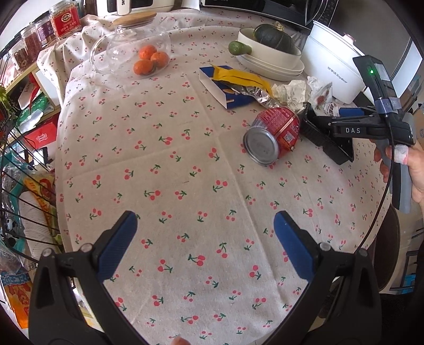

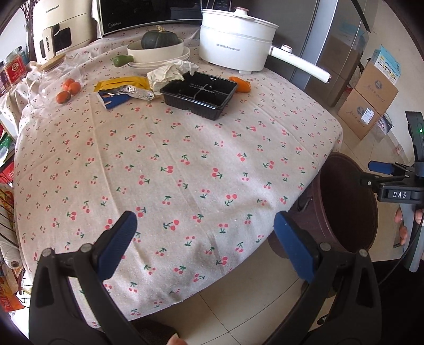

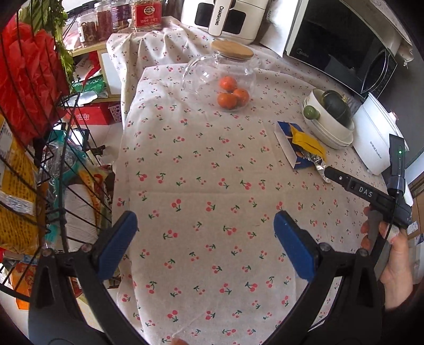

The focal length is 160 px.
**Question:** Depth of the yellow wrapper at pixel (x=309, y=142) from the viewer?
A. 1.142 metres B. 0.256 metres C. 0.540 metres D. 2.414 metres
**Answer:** B

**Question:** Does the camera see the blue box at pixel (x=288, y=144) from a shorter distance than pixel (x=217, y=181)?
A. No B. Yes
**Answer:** A

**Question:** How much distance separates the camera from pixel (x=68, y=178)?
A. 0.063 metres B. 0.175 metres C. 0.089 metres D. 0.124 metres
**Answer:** B

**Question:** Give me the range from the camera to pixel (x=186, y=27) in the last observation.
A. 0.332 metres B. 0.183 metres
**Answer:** A

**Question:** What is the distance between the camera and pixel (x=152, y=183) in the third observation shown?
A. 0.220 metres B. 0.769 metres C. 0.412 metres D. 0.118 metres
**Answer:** A

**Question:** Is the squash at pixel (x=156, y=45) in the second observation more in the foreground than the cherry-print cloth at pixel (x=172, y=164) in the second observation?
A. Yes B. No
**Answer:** B

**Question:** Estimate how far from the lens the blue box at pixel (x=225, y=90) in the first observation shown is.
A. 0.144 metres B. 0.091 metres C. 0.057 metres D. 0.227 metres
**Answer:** D

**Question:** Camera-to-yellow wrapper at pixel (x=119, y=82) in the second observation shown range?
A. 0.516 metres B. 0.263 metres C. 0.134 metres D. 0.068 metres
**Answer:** B

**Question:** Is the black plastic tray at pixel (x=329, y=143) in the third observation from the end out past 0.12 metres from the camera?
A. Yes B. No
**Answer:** A

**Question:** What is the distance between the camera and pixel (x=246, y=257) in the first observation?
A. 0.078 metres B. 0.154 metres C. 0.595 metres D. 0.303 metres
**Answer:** B

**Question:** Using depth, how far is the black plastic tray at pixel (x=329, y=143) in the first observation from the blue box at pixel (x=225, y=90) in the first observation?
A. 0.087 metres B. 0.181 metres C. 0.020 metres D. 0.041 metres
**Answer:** B

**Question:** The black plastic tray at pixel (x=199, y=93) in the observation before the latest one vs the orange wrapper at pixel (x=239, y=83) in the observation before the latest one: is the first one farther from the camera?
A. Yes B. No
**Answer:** B

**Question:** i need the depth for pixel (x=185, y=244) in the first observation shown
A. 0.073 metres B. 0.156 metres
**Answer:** B

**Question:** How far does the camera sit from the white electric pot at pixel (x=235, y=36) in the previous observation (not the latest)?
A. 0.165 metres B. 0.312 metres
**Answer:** B

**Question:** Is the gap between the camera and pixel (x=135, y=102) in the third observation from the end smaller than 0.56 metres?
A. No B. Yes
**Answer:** B

